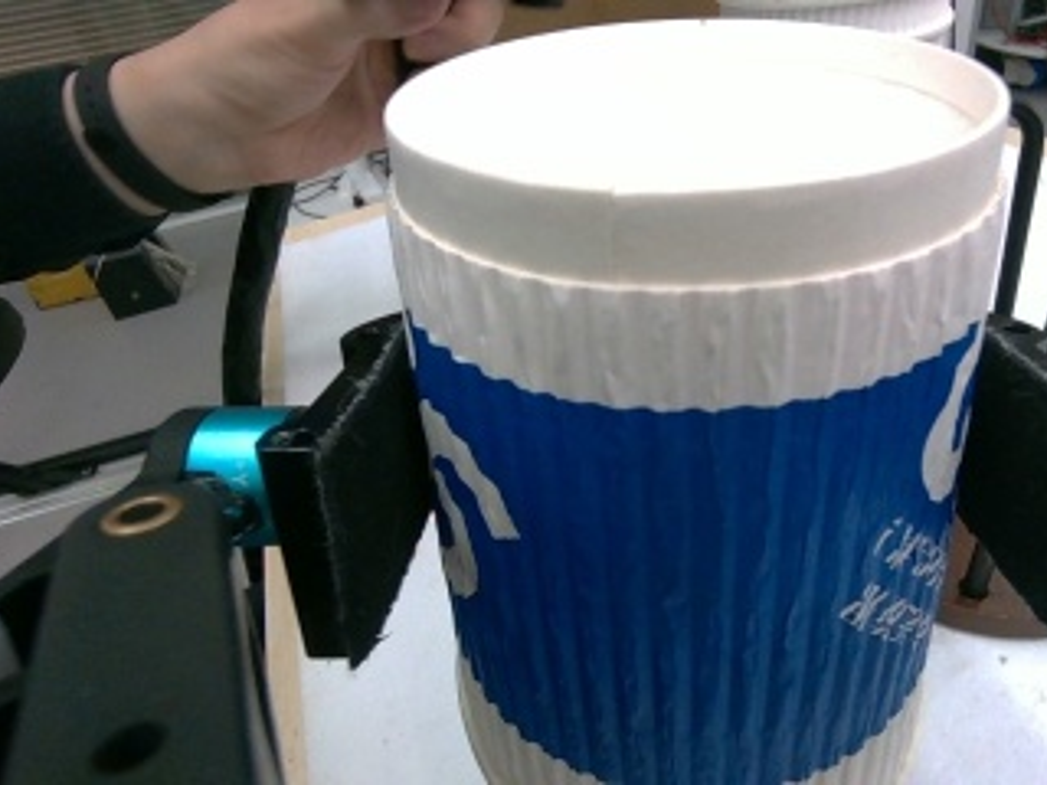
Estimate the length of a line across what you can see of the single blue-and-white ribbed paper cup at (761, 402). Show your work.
Actual span: about 5.9 cm
Opposite edges: (423, 402), (966, 402)
Span in pixels = 966 - 423 = 543 px
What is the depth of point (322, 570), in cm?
7.4
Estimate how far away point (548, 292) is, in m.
0.06
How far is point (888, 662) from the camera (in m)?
0.09
